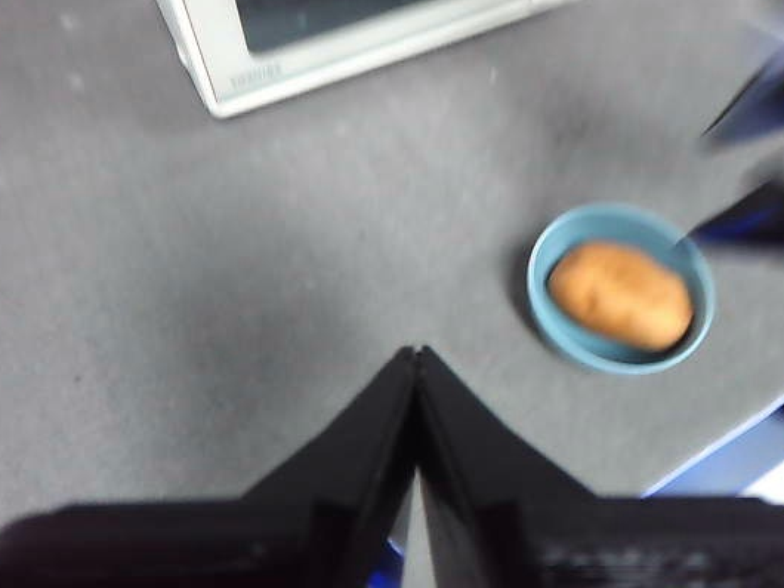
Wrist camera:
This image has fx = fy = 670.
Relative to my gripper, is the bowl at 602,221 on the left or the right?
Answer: right
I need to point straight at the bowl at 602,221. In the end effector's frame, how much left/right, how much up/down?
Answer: right 0.134 m, down 0.090 m
